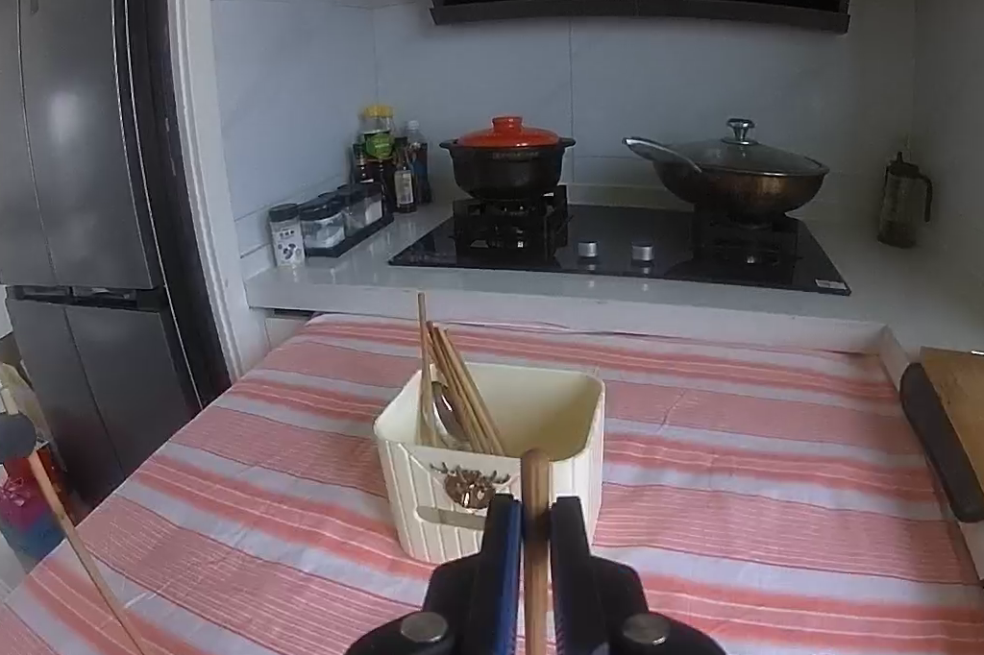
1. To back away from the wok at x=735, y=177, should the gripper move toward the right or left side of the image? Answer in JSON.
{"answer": "left"}
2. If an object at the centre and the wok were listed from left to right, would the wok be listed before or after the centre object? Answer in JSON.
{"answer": "after"}
